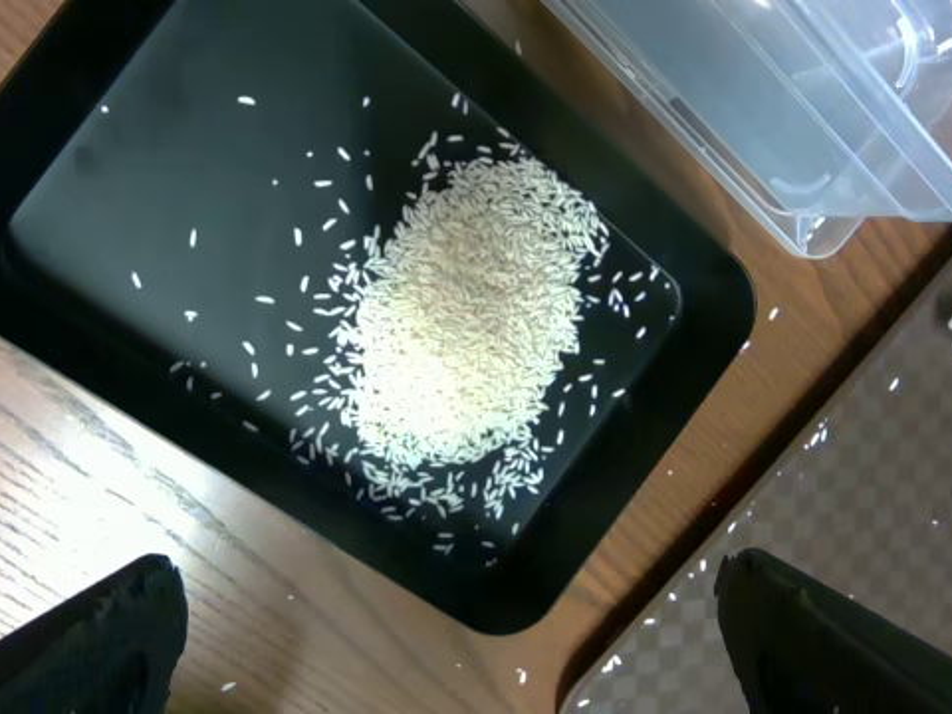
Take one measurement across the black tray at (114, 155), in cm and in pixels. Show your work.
Real span: about 27.5 cm
Opposite edges: (34, 48), (670, 445)
Span in the image = sqrt((670 - 34)^2 + (445 - 48)^2) = 750 px
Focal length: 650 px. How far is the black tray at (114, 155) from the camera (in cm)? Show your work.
Depth = focal length * real span / span in the image = 650 * 27.5 / 750 = 23.8 cm
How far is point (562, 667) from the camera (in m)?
0.323
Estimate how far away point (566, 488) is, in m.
0.301
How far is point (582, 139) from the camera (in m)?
0.257
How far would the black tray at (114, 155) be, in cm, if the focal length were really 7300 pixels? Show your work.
Depth = focal length * real span / span in the image = 7300 * 27.5 / 750 = 267.7 cm
